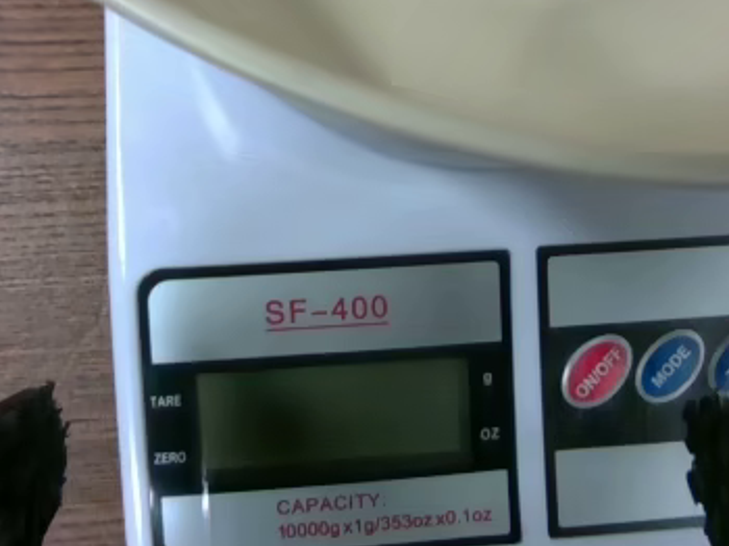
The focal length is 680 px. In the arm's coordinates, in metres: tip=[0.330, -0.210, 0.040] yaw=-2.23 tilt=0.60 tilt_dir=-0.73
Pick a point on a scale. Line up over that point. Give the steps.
Scale: pixel (421, 338)
Spot straight below the gripper: (380, 401)
Error right in the image ≈ 0.007 m
Error up in the image ≈ 0.012 m
Image right, in the arm's axes = (cos(yaw), sin(yaw)) = (cos(-2.23), sin(-2.23)) = (-0.612, -0.790)
Image up, in the arm's axes = (-sin(yaw), cos(yaw)) = (0.790, -0.612)
Move = error right × image right + error up × image up = 0.007 × (-0.612, -0.790) + 0.012 × (0.790, -0.612) = (0.005, -0.013) m
New position = tip + move = (0.330, -0.210) + (0.005, -0.013) = (0.335, -0.223) m
Length of the move = √(0.005² + (-0.013)²) = 0.014 m
Lined up to begin with (within 0.02 m)? 0.014 < 0.02, so yes
